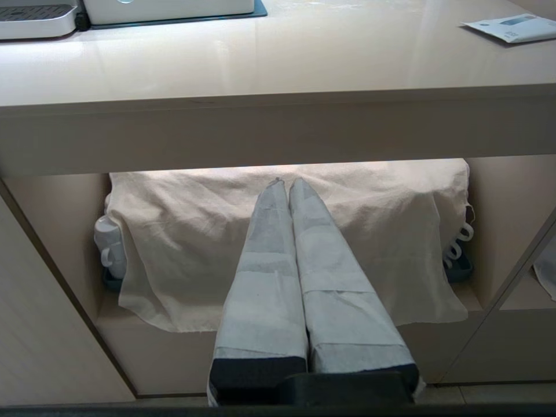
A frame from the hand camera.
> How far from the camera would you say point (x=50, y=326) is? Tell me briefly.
Looks like 73.7cm.
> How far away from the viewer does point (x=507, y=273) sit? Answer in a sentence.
I'd estimate 73.7cm.
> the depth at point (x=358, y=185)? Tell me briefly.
Roughly 78.3cm from the viewpoint.
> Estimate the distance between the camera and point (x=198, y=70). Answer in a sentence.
It's roughly 48.9cm from the lens.
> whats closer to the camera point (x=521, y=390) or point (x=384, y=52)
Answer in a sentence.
Point (x=384, y=52) is closest.
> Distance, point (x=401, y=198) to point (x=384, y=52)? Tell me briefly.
About 30.9cm, straight-line.
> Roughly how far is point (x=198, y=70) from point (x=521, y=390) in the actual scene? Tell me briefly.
121.4cm or so.
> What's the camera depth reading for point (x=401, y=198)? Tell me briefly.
Estimated at 74.6cm.
